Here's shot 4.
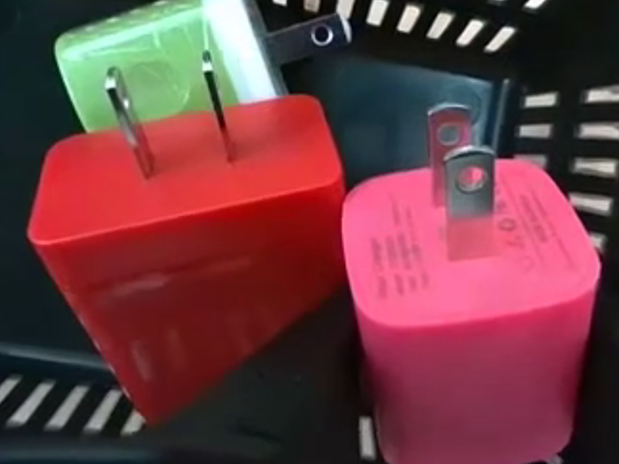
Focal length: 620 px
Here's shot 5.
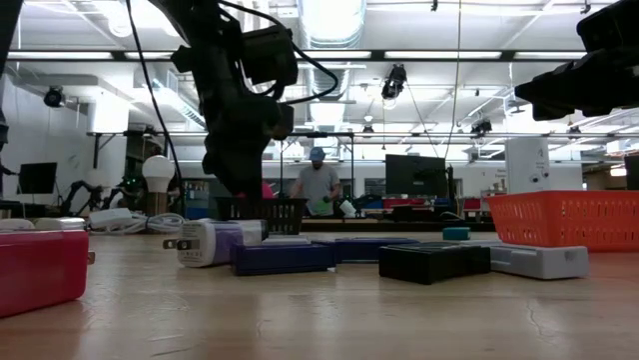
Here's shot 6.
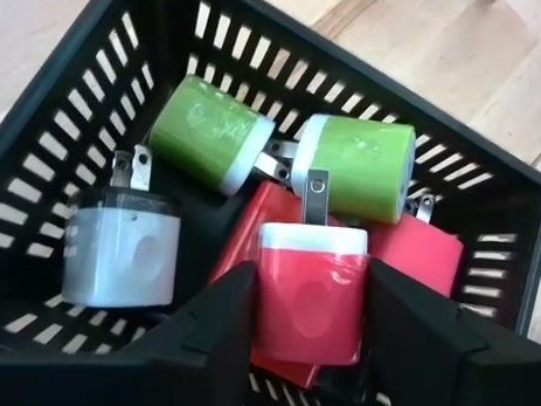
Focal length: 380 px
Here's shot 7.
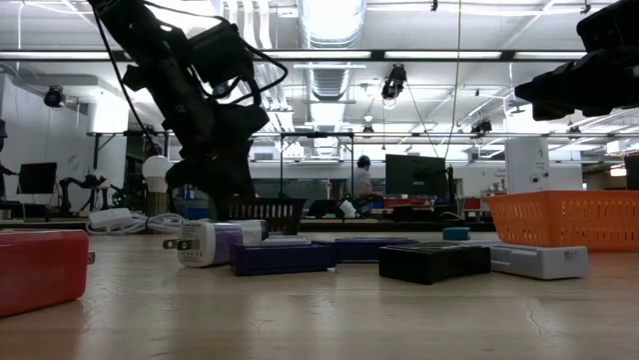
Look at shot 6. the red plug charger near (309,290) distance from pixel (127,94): 0.088 m
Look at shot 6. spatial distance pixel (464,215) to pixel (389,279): 0.075 m
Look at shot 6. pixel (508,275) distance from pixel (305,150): 0.080 m
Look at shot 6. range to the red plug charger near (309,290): 0.094 m
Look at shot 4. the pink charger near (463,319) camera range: 0.073 m
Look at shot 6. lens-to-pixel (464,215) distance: 0.146 m
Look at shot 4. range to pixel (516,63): 0.138 m
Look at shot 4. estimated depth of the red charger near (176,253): 0.098 m
